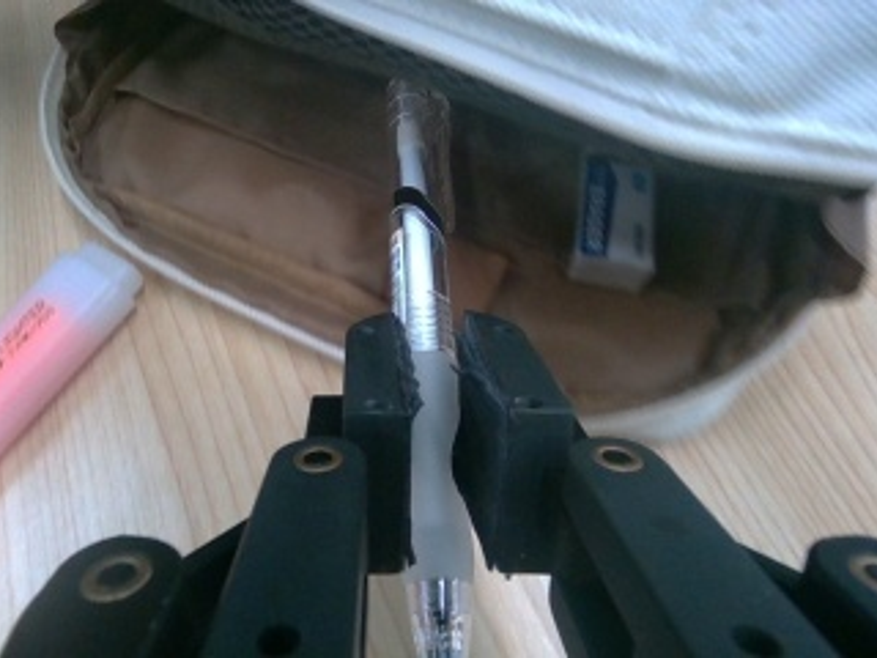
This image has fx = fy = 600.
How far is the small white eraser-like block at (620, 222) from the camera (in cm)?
13.6
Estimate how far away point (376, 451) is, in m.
0.073
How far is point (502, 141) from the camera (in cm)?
17.0
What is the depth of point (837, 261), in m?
0.127
